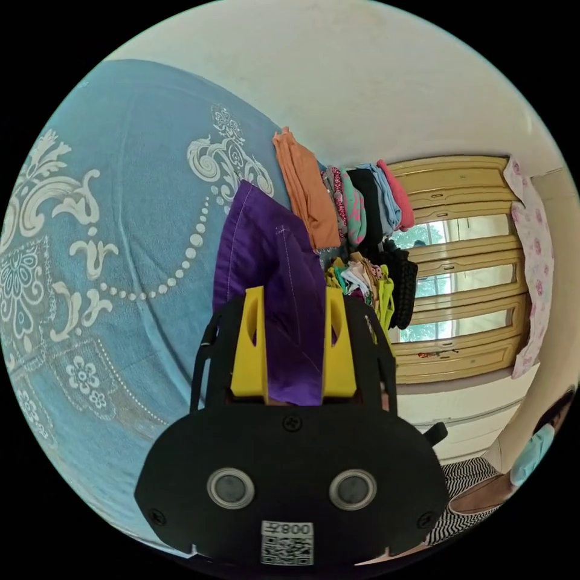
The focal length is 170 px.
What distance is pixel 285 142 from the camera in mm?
479

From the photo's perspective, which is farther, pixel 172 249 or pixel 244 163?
pixel 244 163

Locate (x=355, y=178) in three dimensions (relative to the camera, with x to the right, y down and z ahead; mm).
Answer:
(374, -678, 811)

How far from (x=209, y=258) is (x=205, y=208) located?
0.315 ft

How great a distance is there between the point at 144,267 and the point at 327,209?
2.160 ft

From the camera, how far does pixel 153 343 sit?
0.562ft

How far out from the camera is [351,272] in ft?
1.961

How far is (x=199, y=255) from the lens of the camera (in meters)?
0.247

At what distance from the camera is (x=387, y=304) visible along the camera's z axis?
1.849ft

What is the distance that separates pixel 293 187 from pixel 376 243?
0.631m

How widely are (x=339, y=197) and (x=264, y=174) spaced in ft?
1.916

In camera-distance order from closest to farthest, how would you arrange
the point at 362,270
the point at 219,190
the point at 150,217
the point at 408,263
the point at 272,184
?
the point at 150,217 < the point at 219,190 < the point at 272,184 < the point at 362,270 < the point at 408,263

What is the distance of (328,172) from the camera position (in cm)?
83.9

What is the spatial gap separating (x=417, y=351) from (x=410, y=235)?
1.175 metres

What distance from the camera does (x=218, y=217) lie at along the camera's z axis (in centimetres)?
28.4

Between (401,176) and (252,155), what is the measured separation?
134.0 centimetres

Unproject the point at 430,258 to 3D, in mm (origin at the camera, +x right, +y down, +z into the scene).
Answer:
(1205, -321, 1161)

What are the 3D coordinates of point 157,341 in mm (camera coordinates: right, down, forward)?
(-173, 60, 177)

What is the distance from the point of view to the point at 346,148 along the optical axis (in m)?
0.820

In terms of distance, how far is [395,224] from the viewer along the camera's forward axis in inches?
32.37

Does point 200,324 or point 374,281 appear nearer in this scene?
point 200,324

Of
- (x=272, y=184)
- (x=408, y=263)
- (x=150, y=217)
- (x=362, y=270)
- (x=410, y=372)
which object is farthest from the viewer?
(x=410, y=372)
